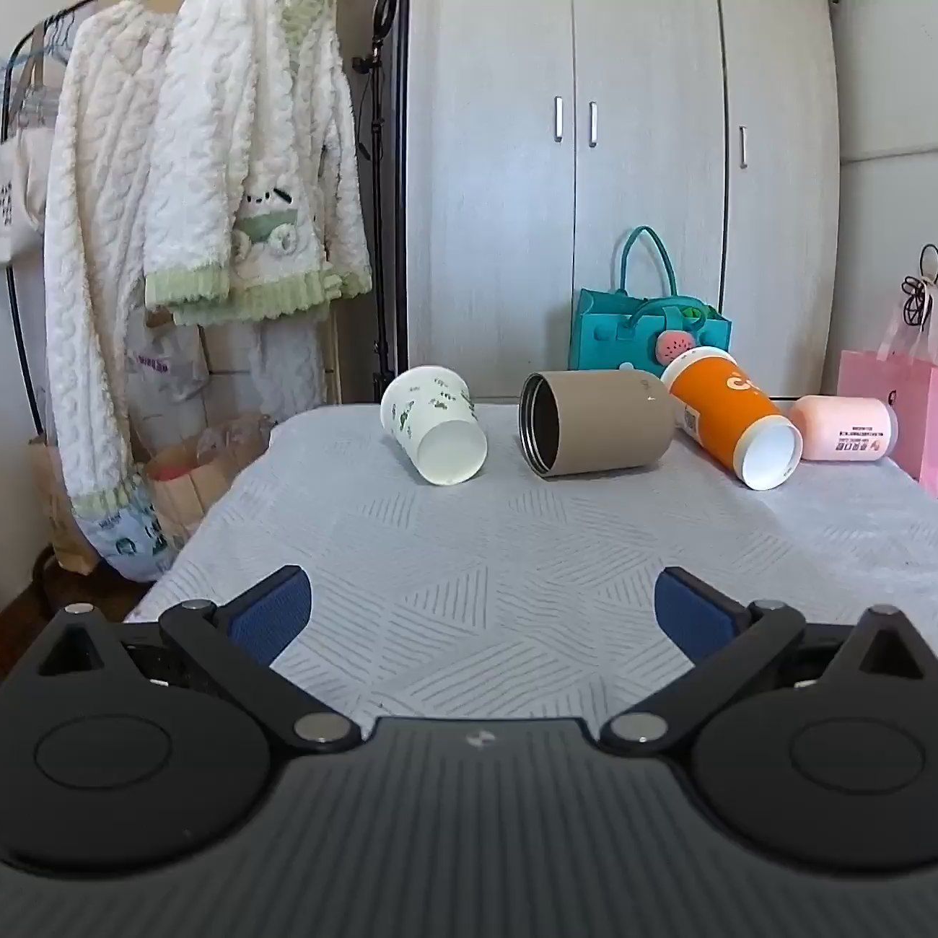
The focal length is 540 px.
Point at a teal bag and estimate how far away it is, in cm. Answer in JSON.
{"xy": [616, 327], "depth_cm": 90.4}
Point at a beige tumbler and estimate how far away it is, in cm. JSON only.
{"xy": [580, 421], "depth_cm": 36.1}
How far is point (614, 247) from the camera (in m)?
1.04
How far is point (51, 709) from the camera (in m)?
0.05
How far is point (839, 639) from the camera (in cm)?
7.9
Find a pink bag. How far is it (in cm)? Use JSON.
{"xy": [913, 385], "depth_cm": 76.2}
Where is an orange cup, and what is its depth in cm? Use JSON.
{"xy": [729, 415], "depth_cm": 38.9}
